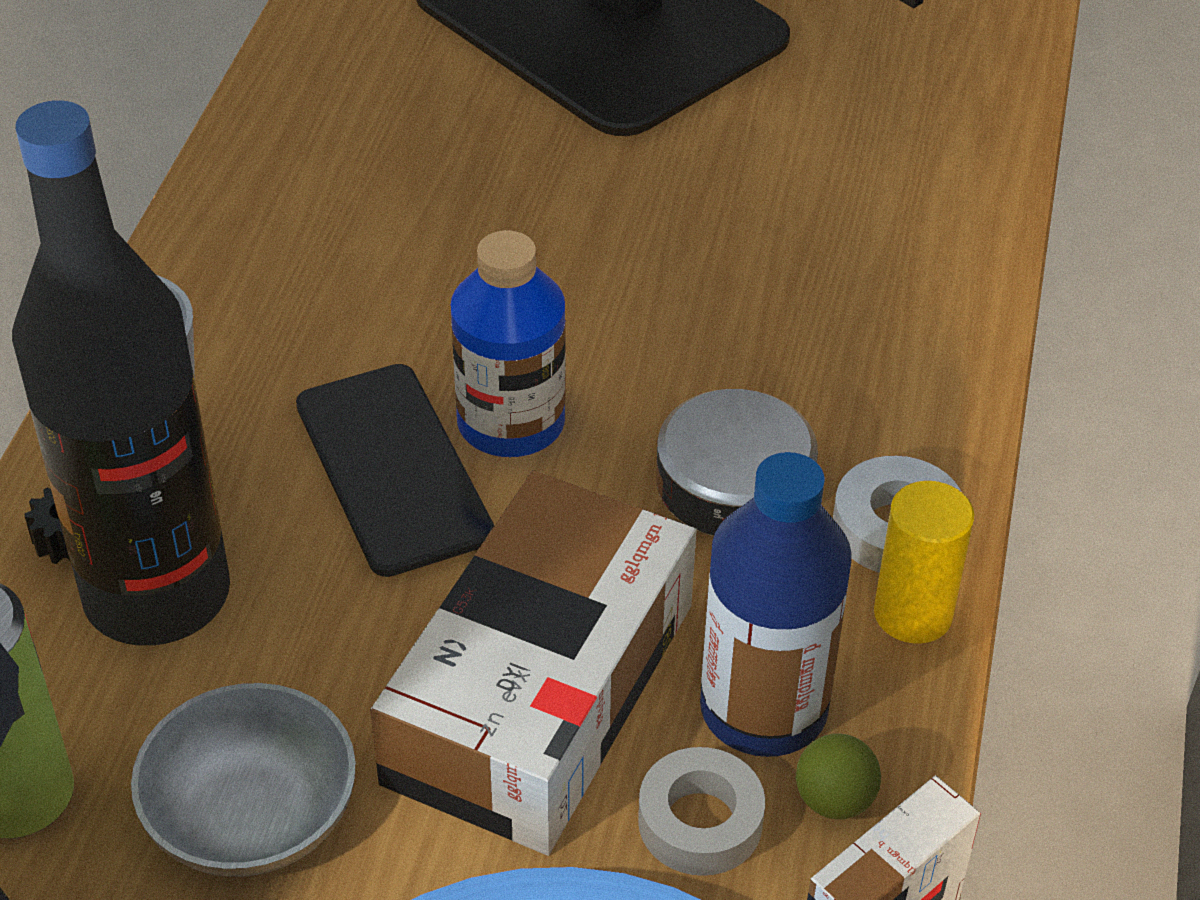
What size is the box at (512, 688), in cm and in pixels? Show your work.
Actual span ≈ 17.6 cm
Opposite edges: (443, 811), (620, 501)
Apparent span = √((620 - 443)² + (811 - 501)²) = 357 px
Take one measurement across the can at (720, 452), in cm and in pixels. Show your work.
Actual span ≈ 8.6 cm
Opposite edges: (660, 496), (788, 404)
Apparent span = √((788 - 660)² + (496 - 404)²) = 158 px
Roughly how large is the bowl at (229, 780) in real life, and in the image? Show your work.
Actual span ≈ 10.1 cm
Opposite edges: (132, 780), (353, 780)
Apparent span = 353 - 132 = 221 px
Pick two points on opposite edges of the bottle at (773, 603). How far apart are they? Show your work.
Actual span ≈ 6.1 cm
Opposite edges: (708, 598), (843, 610)
Apparent span = √((843 - 708)² + (610 - 598)²) = 136 px
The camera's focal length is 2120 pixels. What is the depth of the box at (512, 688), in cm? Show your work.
Depth = focal length · actual span / apparent span = 2120 · 17.6 / 357 = 104.5 cm
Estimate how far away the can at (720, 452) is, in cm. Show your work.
Depth = focal length · actual span / apparent span = 2120 · 8.6 / 158 = 115.4 cm
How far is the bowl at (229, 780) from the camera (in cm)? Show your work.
Depth = focal length · actual span / apparent span = 2120 · 10.1 / 221 = 96.9 cm
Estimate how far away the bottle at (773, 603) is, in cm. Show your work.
Depth = focal length · actual span / apparent span = 2120 · 6.1 / 136 = 95.1 cm
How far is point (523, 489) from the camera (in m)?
1.059
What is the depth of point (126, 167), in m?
2.743
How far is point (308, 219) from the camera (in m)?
1.292
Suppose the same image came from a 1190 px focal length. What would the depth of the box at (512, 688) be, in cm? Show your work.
Depth = focal length · actual span / apparent span = 1190 · 17.6 / 357 = 58.7 cm
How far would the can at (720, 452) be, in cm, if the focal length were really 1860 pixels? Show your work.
Depth = focal length · actual span / apparent span = 1860 · 8.6 / 158 = 101.2 cm
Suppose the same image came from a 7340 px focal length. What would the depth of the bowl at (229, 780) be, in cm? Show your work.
Depth = focal length · actual span / apparent span = 7340 · 10.1 / 221 = 335.4 cm
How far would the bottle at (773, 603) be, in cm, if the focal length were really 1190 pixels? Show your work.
Depth = focal length · actual span / apparent span = 1190 · 6.1 / 136 = 53.4 cm
